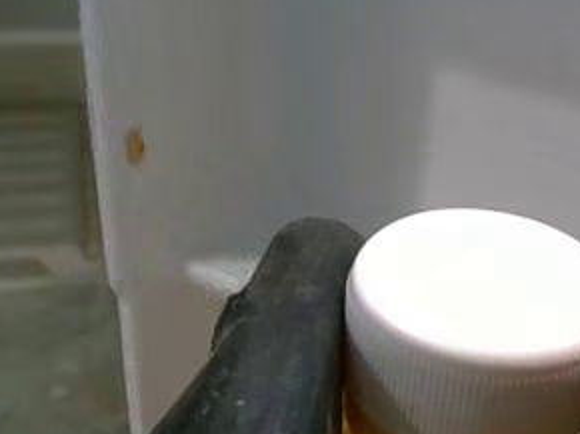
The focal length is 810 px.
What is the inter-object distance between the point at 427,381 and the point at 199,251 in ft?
0.911

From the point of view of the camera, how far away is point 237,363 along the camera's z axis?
0.069 m

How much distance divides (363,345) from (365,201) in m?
0.254

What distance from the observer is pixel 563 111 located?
0.259 meters

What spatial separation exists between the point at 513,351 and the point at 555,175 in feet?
0.709

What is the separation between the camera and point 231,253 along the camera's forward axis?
34.9cm

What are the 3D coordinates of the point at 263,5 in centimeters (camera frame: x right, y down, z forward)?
(-0.9, -7.9, 30.6)

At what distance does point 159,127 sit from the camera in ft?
1.050

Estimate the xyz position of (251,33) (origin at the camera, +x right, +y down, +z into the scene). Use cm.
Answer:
(-1.4, -7.0, 31.4)

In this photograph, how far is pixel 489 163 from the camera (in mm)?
287

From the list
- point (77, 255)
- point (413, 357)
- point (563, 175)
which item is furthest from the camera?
point (77, 255)

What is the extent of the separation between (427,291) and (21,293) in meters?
0.563

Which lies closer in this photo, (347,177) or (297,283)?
(297,283)

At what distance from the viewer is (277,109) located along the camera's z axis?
0.331m

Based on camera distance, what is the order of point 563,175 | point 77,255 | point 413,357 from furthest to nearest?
point 77,255
point 563,175
point 413,357

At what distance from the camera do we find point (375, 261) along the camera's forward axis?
83mm

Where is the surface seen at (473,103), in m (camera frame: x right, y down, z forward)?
(0.065, -0.040, 0.281)

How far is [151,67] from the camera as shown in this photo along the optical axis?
12.06 inches

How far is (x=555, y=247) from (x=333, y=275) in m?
0.025

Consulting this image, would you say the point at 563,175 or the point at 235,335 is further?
the point at 563,175

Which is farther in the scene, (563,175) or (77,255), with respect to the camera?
(77,255)

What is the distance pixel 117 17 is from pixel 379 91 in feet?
0.317

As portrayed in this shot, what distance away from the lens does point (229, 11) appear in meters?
0.307
